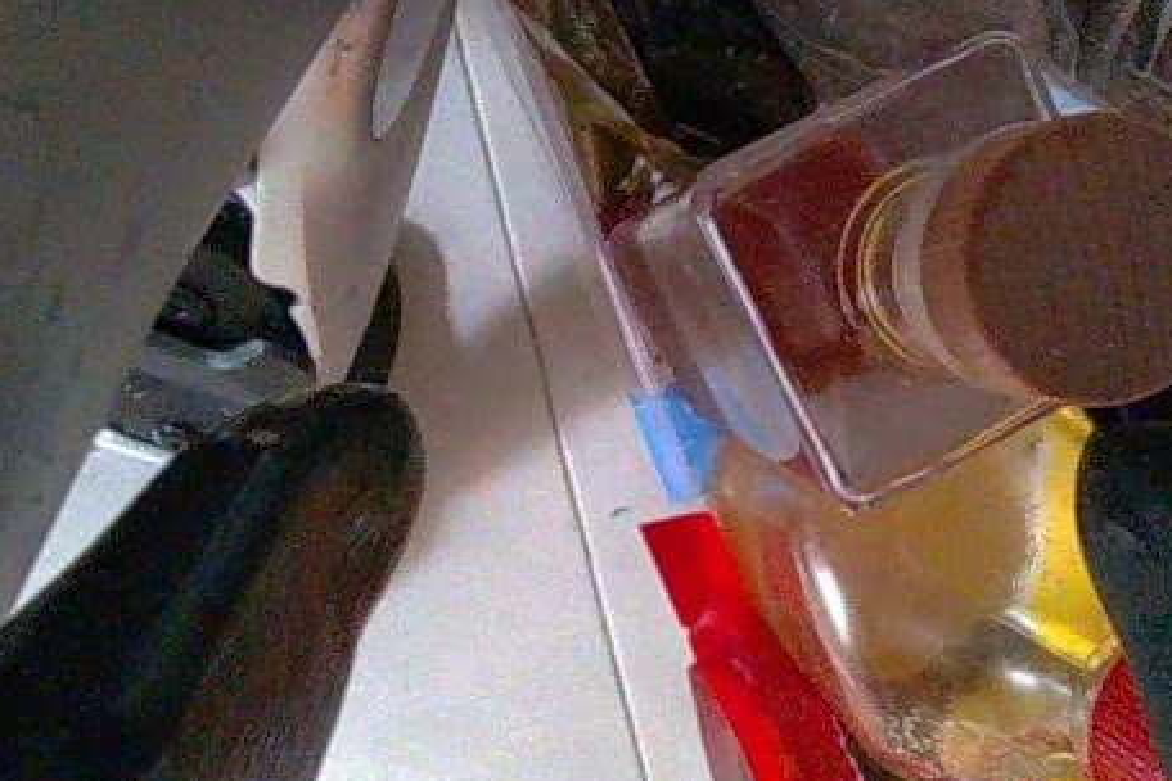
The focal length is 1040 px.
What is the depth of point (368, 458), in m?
0.087
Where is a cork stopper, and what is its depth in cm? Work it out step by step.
Location: (1080, 232)
Edge pixels: (1078, 116), (1078, 402)
Apparent span = 402 - 116 = 286 px
True span ≈ 2.7 cm
Distance from the camera = focal length · true span / apparent span = 1040 · 2.7 / 286 = 9.8 cm
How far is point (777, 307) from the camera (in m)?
0.142
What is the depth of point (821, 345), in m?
0.142
